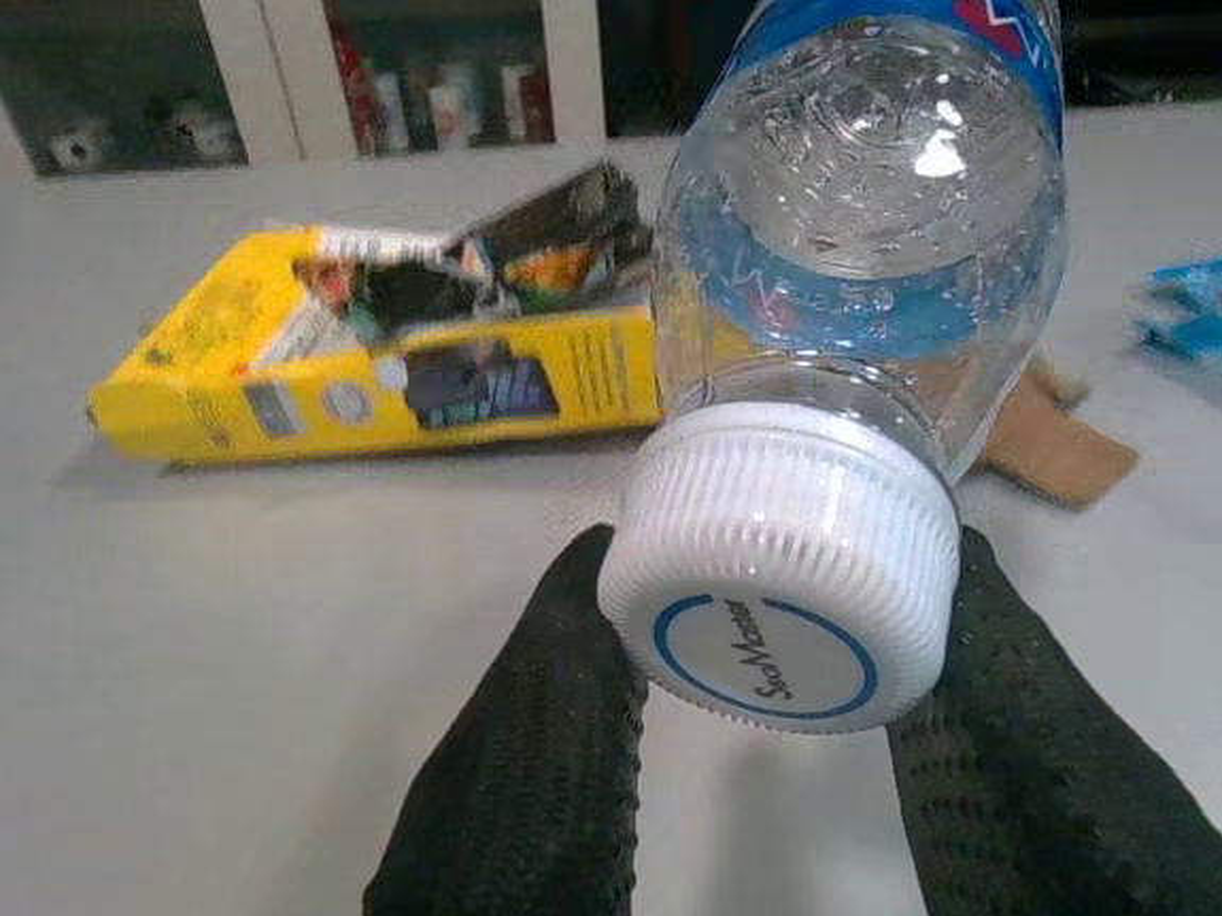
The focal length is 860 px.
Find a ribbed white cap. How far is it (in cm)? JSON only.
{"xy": [781, 568], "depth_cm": 6.3}
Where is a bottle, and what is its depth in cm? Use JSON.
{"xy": [861, 245], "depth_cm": 9.8}
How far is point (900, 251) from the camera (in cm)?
9.8
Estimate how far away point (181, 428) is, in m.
0.25
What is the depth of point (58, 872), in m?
0.15
